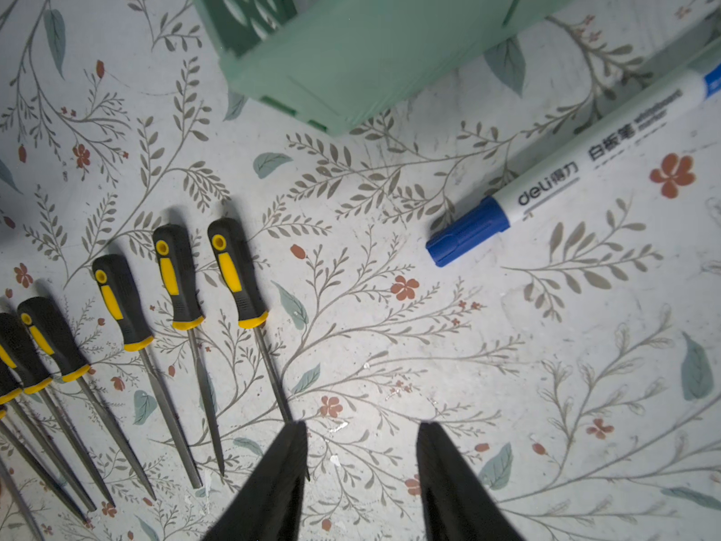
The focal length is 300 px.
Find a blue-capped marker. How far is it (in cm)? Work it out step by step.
Pixel: (632, 121)
Edges: (597, 122), (618, 154)
Size in pixels = sqrt((618 - 597)^2 + (154 - 122)^2) = 38 px
Real size ≈ 1.5 cm
Depth = focal length * real size / size in pixels = 300 * 1.5 / 38 = 11.8 cm
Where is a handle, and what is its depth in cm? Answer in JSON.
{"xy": [112, 273], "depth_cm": 19.7}
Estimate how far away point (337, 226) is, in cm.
17.3
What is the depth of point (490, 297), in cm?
16.5
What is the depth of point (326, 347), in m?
0.192
